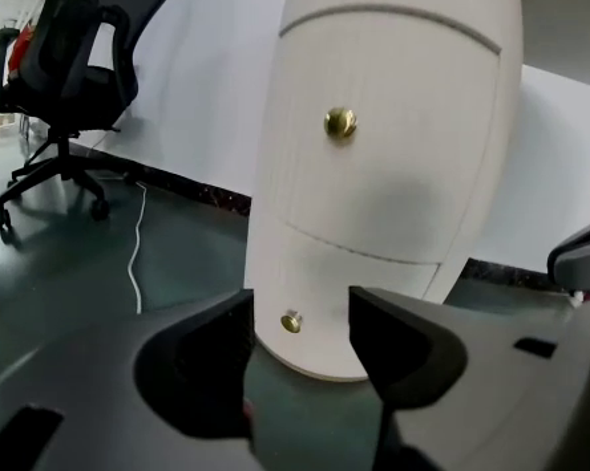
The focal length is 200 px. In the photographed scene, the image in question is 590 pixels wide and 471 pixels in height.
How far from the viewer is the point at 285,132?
187mm

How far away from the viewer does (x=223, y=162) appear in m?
0.689

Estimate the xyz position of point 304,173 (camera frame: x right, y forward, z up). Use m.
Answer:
(0.009, 0.183, 0.059)

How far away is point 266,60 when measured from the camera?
498 millimetres

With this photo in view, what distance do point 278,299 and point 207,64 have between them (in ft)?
2.766

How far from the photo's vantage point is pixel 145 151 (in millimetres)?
809

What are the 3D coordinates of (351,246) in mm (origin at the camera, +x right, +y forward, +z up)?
(52, 182, -11)

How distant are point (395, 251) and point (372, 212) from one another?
0.043 meters

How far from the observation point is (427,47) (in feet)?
0.310

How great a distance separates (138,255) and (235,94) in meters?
0.592

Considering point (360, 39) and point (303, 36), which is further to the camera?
point (303, 36)

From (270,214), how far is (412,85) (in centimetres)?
18.9

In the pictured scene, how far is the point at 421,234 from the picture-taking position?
163mm

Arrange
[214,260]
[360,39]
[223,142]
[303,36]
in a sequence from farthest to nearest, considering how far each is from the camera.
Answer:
[223,142]
[214,260]
[303,36]
[360,39]

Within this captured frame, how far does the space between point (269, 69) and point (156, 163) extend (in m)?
0.688

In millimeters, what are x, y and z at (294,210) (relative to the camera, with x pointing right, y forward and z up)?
(-1, 201, 25)

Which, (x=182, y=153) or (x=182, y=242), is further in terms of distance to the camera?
(x=182, y=153)

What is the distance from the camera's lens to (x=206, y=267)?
48.8 cm

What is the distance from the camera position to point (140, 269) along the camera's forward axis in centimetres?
42.0

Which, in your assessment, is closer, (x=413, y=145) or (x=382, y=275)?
(x=413, y=145)

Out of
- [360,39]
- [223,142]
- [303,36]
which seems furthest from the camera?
[223,142]

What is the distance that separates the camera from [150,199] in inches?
28.93

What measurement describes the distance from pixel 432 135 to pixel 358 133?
0.061 meters
